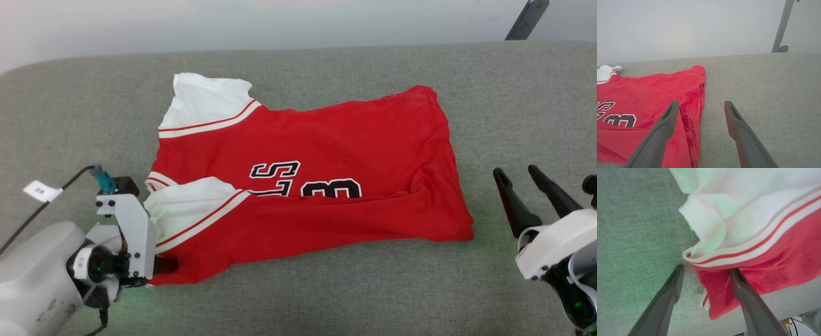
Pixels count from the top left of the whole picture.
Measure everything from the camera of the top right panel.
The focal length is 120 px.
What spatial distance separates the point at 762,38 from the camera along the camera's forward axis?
0.494 meters

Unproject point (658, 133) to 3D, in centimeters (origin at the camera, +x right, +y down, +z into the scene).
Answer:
(-3.1, 3.1, 6.8)

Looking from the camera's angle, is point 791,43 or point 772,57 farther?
point 791,43

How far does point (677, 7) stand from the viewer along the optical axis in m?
0.417

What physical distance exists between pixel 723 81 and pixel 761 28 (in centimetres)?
33.5

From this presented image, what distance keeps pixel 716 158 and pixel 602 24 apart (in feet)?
2.278

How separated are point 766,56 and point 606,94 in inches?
18.15

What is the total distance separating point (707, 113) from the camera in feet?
0.726

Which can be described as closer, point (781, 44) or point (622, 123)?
point (622, 123)

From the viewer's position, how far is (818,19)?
478 mm

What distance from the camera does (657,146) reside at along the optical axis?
0.203 ft

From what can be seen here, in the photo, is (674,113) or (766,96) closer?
(674,113)

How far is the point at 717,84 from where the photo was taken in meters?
0.273

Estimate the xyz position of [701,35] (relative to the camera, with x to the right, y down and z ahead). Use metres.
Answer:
(-0.032, -0.208, 0.493)

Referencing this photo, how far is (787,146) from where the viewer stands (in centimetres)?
17.8

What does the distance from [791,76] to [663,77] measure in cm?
31.2

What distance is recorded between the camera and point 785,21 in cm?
47.3
